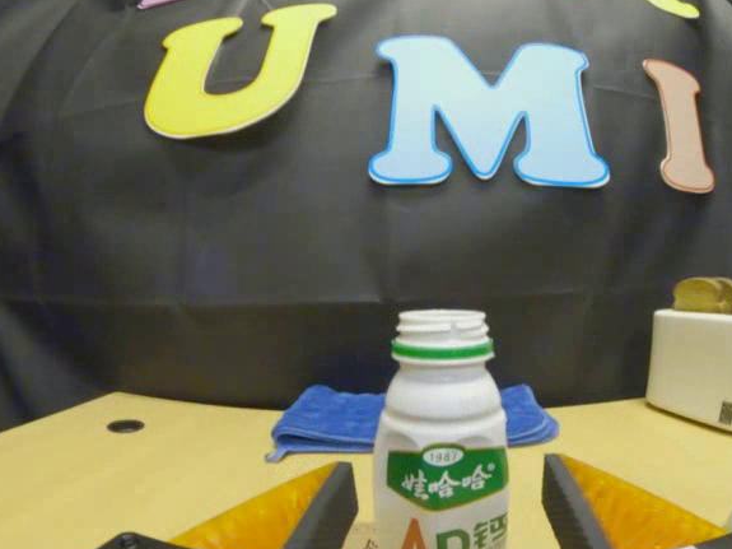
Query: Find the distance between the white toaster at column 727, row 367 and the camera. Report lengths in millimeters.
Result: 344 mm
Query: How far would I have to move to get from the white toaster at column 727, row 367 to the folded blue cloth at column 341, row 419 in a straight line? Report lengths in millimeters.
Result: 512 mm
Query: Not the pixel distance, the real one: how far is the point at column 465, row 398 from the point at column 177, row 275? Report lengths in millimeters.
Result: 593 mm
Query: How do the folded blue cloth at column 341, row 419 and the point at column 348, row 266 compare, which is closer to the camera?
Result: The folded blue cloth at column 341, row 419
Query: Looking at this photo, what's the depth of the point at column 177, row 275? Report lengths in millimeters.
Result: 622 mm
